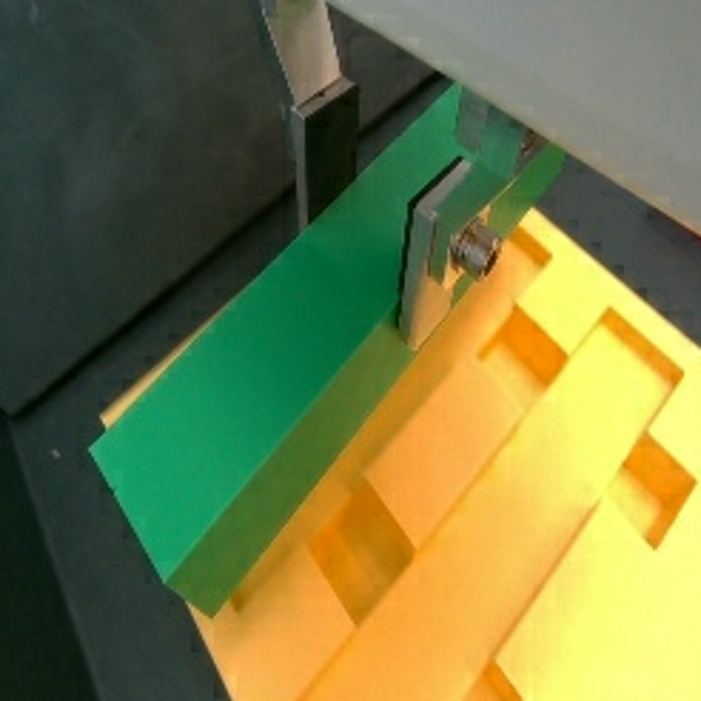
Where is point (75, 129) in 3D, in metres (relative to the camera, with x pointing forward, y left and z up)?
(0.265, 0.166, 0.100)

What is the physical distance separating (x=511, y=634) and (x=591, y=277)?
141mm

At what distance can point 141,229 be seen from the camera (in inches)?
11.32

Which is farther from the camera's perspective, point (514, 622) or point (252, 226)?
point (252, 226)

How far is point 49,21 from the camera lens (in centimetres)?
25.5

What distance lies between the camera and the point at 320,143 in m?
0.139

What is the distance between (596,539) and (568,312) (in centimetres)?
8.5

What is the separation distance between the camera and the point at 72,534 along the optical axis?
0.240 meters

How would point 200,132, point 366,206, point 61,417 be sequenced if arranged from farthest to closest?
point 200,132 > point 61,417 > point 366,206

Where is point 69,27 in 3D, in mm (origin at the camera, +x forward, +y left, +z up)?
(260, 165, 143)

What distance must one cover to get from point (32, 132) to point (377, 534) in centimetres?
25.9

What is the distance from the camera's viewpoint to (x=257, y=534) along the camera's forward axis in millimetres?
126

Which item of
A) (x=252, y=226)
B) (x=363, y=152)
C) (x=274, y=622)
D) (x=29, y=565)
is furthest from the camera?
(x=363, y=152)

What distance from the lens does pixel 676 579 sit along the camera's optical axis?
170mm

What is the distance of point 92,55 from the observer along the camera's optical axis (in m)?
0.266

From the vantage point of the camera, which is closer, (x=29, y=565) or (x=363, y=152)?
(x=29, y=565)

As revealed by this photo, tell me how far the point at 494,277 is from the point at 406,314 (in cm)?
13.2

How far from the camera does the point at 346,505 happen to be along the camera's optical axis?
7.89 inches

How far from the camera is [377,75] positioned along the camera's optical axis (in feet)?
1.175

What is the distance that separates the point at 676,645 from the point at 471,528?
0.076 metres

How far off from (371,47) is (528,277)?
20.3 centimetres

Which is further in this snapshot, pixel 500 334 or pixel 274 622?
pixel 500 334

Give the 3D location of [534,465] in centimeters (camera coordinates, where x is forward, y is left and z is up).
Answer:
(20.0, -8.2, -3.9)
